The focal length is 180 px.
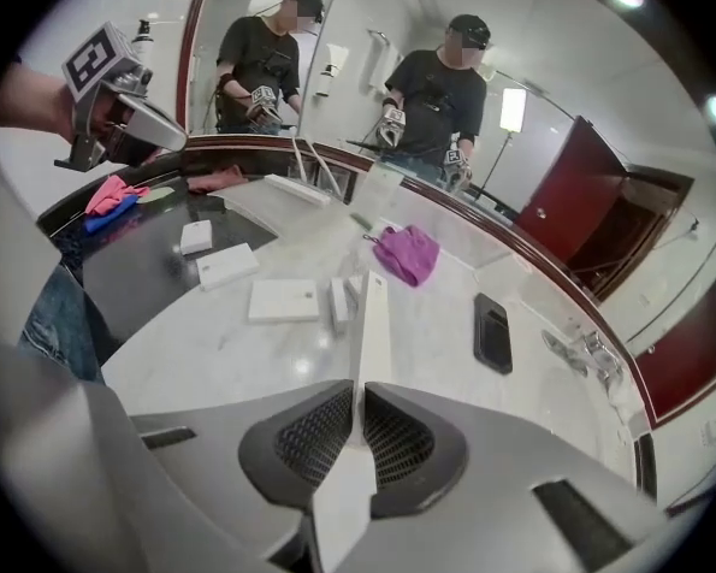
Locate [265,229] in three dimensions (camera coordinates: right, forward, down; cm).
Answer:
(-18.1, 32.4, -11.2)

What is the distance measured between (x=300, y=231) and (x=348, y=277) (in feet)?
0.38

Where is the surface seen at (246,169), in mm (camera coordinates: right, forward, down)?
(-362, 471, -378)

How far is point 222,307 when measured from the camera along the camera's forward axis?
19.7 cm

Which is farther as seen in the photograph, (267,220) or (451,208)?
(451,208)

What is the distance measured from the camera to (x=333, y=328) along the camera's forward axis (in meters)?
0.22

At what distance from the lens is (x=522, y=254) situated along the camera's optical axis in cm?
34.5

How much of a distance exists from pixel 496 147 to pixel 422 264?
7.029ft

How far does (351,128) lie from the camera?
3.349 ft

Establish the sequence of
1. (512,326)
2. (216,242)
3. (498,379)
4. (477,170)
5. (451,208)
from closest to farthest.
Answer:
(498,379), (216,242), (512,326), (451,208), (477,170)

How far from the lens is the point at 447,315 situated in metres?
0.29

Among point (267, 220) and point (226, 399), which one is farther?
point (267, 220)

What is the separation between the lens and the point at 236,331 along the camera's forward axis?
0.18 metres

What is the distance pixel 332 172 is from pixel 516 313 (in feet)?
1.95

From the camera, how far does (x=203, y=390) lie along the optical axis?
13.1cm

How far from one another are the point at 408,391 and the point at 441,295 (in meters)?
0.27

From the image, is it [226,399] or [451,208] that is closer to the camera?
[226,399]

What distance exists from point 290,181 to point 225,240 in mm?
216

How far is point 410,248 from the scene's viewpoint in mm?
352

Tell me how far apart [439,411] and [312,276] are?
0.797 ft

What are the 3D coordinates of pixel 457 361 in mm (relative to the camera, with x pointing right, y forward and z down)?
(144, 232, 109)

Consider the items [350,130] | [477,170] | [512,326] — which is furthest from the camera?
[477,170]

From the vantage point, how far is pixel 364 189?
40.0 centimetres
